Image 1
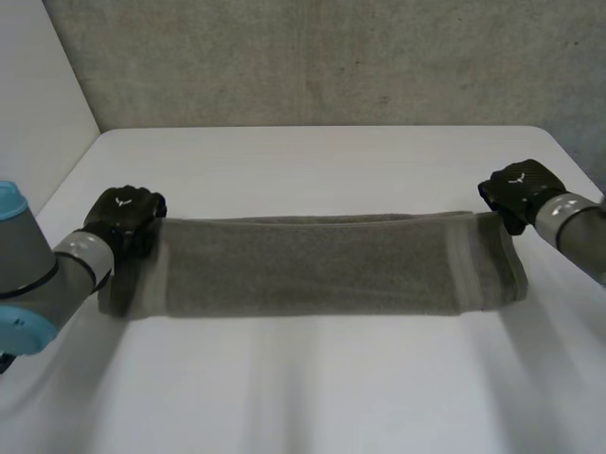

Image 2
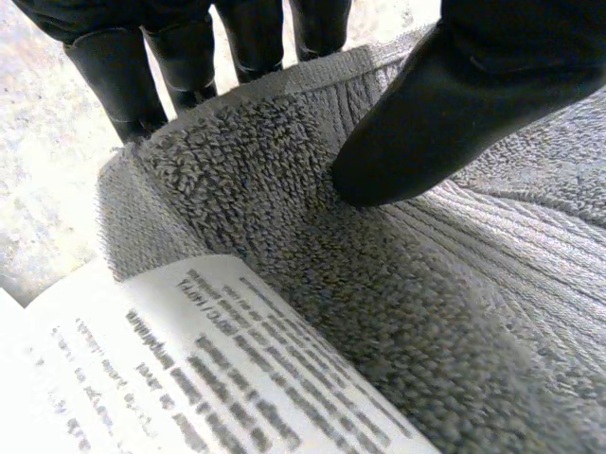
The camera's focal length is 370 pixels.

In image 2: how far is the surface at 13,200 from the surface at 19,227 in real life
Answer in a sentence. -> The distance is about 3.9 centimetres.
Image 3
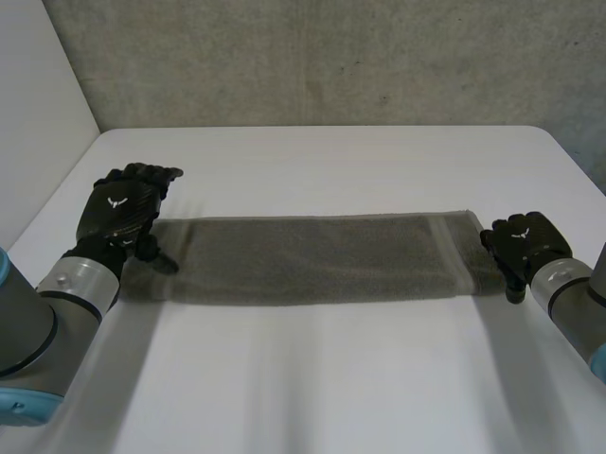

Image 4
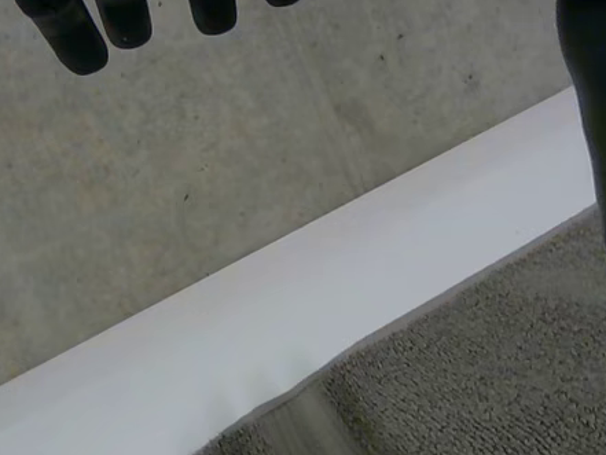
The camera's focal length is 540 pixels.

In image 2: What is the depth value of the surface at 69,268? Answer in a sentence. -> Its depth is about 54.9 centimetres.
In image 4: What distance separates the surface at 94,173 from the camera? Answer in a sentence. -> I'd say 62.3 centimetres.
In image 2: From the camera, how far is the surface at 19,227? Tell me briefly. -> 51.1 centimetres, roughly.
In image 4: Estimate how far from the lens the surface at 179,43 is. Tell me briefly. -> Roughly 63.0 centimetres from the viewpoint.
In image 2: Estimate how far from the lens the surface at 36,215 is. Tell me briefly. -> 51.6 centimetres.
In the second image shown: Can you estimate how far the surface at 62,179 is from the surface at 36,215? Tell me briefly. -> About 6.2 centimetres, straight-line.
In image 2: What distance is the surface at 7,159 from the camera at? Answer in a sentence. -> The depth is 48.8 centimetres.
